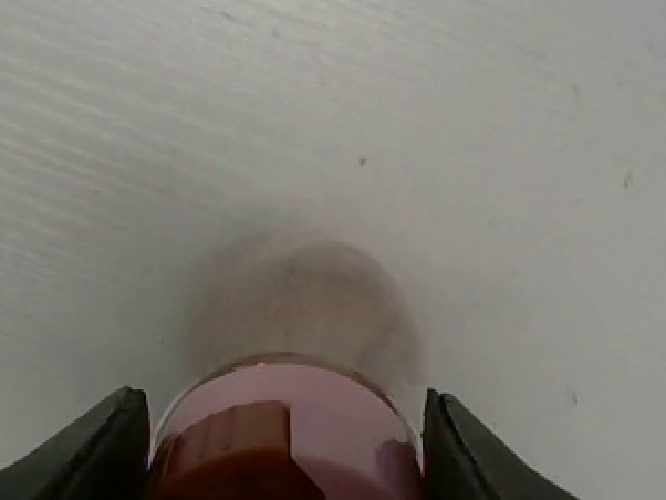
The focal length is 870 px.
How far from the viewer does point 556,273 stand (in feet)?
0.820

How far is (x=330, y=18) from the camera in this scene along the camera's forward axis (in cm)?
22.6

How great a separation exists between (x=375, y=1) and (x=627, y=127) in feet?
0.257

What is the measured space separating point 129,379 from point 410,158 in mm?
99

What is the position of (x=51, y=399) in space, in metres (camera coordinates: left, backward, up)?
(0.079, -0.239, -0.042)

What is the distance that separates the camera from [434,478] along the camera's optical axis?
12.1 cm

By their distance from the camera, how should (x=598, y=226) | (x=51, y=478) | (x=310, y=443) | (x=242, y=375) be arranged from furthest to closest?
(x=598, y=226), (x=242, y=375), (x=310, y=443), (x=51, y=478)

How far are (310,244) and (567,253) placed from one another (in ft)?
0.242

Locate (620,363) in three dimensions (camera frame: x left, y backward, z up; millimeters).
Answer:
(-86, -259, -34)

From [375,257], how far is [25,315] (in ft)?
0.317

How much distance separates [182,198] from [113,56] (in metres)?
0.039

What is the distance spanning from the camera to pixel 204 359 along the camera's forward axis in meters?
0.242

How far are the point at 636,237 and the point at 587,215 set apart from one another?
0.66 inches

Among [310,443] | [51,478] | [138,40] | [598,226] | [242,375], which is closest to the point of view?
[51,478]

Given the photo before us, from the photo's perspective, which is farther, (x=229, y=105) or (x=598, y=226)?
(x=598, y=226)

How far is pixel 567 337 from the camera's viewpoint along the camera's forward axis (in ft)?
0.837

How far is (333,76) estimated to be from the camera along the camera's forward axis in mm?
229

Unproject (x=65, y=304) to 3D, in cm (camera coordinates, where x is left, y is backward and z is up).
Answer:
(7.3, -23.4, -1.5)

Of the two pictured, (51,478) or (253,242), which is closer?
(51,478)

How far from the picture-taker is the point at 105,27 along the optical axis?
0.219m

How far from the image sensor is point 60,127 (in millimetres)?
223

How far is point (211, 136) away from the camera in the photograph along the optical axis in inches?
9.00

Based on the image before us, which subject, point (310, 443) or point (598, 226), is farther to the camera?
point (598, 226)
